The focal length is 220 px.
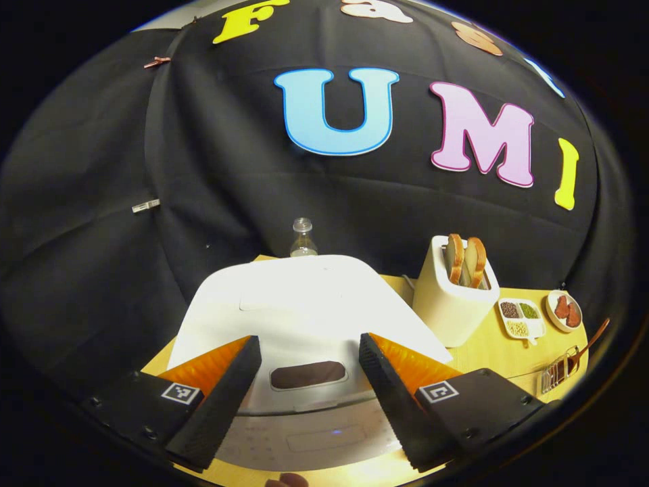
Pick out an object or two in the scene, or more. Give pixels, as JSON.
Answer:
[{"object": "white rice cooker", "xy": [304, 304]}, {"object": "button panel", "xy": [324, 436]}, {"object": "dark window", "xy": [307, 374]}]

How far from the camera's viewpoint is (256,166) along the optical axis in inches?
21.74

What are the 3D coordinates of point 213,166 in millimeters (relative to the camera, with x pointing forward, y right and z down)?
(567, -338, -274)

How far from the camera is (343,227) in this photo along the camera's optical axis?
60.4cm

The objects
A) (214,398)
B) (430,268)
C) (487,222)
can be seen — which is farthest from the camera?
(487,222)

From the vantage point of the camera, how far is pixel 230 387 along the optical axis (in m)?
0.077

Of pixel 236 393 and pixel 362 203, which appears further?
pixel 362 203

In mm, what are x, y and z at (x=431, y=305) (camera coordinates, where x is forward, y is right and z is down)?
(319, 182, 115)

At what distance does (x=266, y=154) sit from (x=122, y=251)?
2.005 feet

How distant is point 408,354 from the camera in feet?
0.368

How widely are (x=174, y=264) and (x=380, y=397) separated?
892mm

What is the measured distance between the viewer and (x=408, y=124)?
42.8cm

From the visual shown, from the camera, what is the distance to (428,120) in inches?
16.07

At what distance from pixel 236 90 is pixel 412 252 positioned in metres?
0.744

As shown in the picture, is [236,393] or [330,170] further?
[330,170]

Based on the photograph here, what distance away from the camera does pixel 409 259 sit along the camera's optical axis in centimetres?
60.8

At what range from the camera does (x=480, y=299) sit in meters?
0.259

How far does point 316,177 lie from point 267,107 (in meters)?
0.268
